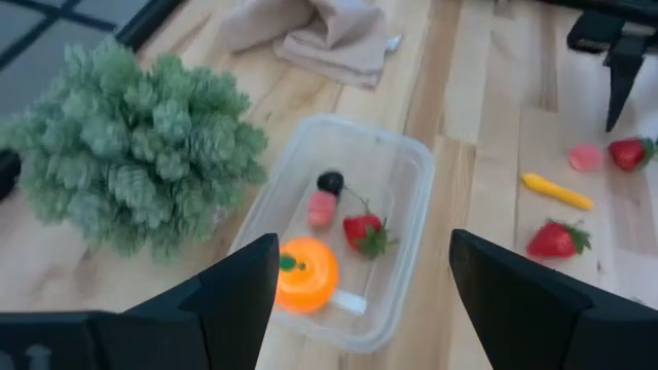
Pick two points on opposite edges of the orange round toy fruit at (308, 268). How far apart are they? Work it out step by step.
Real size ~ 5.3 cm
Opposite edges: (304, 314), (311, 238)
Apparent size = sqrt((311 - 304)**2 + (314 - 238)**2) = 76 px
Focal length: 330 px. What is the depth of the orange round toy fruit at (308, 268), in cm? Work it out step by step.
Distance from the camera = focal length * real size / apparent size = 330 * 5.3 / 76 = 23.0 cm
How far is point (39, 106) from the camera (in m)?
0.18
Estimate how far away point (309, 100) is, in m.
0.37
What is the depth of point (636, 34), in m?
0.32
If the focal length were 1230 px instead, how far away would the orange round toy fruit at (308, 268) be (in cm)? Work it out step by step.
Distance from the camera = focal length * real size / apparent size = 1230 * 5.3 / 76 = 85.8 cm
